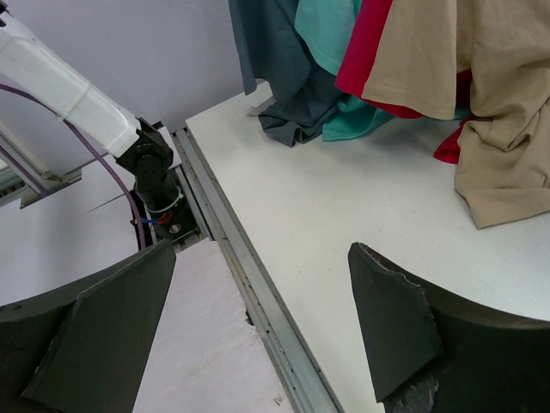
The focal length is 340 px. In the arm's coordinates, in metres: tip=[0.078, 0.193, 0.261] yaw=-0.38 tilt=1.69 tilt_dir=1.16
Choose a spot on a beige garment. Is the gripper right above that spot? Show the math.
Beige garment: at (501, 36)
Spot straight below the gripper: (339, 412)
Error right in the image ~ 0.254 m
Error up in the image ~ 0.327 m
Image right, in the arm's axes = (cos(yaw), sin(yaw)) = (cos(-0.38), sin(-0.38)) = (0.929, -0.371)
Image up, in the arm's axes = (-sin(yaw), cos(yaw)) = (0.371, 0.929)
Move = error right * image right + error up * image up = 0.254 * (0.929, -0.371) + 0.327 * (0.371, 0.929) = (0.357, 0.210) m
Goal = tip + move = (0.078, 0.193) + (0.357, 0.210) = (0.435, 0.403) m
Distance to move = sqrt(0.357**2 + 0.210**2) = 0.414 m
Lined up (within 0.02 m)? 0.414 >= 0.02, so no
